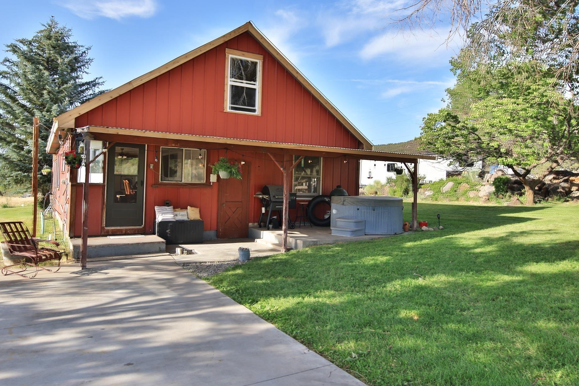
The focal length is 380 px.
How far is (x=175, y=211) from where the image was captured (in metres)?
9.53

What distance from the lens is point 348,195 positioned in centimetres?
1226

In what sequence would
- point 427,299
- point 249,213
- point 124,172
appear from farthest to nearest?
point 249,213, point 124,172, point 427,299

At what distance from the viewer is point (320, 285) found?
561 centimetres

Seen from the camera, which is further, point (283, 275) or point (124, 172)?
point (124, 172)

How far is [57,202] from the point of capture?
12.0m

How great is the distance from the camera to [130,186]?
919 centimetres

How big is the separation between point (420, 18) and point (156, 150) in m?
6.68

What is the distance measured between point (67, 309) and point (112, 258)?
3200mm

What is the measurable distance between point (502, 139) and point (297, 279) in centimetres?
1690

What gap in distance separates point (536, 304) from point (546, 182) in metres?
19.3

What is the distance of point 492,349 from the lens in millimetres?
3453

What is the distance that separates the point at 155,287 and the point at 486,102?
1893cm

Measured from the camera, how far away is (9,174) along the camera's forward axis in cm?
2047

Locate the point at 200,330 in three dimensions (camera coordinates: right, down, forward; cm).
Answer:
(-94, 145, 402)

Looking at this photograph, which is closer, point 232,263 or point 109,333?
point 109,333

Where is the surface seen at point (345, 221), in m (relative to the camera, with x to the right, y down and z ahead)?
(1.42, 0.72, 9.92)

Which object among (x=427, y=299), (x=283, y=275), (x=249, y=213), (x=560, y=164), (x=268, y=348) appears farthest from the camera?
(x=560, y=164)

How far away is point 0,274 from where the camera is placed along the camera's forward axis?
20.7ft

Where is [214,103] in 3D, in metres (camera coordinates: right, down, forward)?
(-2.04, -2.42, 10.15)

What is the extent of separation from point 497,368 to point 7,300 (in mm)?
5609

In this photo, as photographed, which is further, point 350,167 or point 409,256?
point 350,167

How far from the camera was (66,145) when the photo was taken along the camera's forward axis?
383 inches
